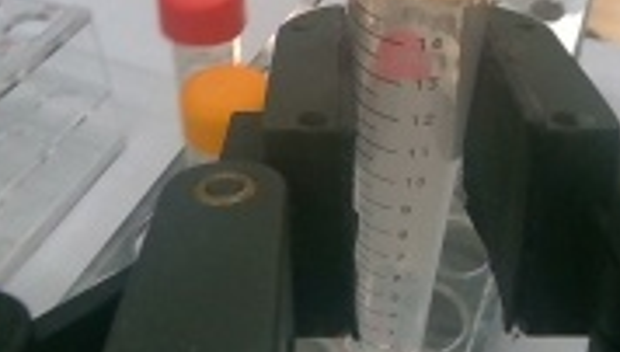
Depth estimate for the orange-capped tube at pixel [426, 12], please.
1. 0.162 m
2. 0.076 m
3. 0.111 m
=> 2. 0.076 m
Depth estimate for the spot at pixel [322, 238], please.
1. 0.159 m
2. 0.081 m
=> 2. 0.081 m
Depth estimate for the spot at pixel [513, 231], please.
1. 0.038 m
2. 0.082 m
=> 2. 0.082 m
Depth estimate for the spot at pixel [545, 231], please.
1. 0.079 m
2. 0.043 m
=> 1. 0.079 m
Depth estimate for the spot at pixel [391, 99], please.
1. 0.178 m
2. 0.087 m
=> 2. 0.087 m
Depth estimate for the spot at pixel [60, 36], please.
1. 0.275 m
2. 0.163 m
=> 1. 0.275 m
